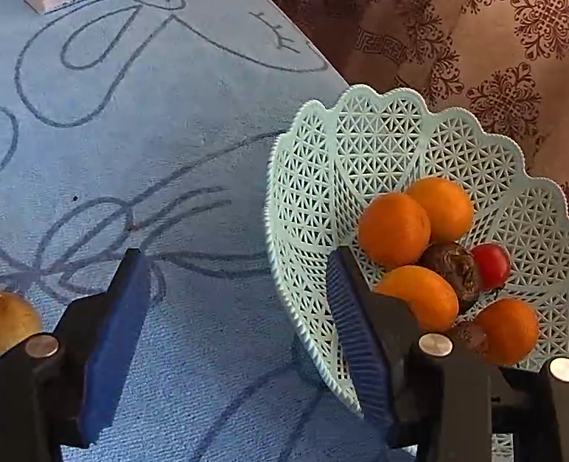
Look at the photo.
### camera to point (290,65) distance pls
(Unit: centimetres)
32.2 centimetres

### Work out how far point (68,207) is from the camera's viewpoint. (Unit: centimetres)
20.4 centimetres

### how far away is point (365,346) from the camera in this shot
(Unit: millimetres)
93 millimetres

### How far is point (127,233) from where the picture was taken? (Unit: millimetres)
210 millimetres

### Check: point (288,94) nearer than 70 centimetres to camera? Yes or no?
Yes

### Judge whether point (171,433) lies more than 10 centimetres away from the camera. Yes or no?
Yes

